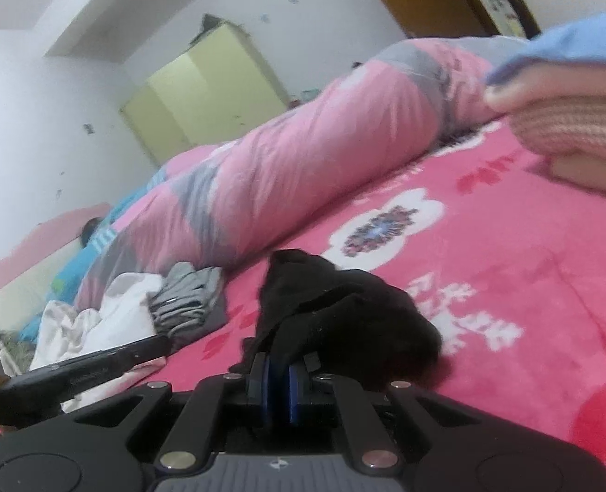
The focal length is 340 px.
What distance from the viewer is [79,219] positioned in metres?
1.474

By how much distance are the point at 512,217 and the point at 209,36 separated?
2273 millimetres

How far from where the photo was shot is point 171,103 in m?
2.122

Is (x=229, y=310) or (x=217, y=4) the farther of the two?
(x=217, y=4)

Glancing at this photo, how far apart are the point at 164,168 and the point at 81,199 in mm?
953

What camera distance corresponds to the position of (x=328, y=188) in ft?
2.436

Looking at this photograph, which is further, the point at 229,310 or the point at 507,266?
the point at 229,310

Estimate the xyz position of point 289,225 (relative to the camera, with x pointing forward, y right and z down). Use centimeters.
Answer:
(77.8, -2.9, -4.5)

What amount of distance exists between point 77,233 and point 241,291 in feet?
4.071

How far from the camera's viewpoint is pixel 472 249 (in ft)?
1.127

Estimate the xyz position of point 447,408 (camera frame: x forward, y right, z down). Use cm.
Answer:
(7.1, 3.6, 3.8)

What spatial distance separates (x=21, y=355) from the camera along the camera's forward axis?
0.795 m

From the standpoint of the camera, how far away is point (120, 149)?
2.059 metres

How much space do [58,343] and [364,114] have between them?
791mm

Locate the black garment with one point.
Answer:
(343, 312)

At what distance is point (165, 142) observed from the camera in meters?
2.253

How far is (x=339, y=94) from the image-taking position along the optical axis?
0.734m
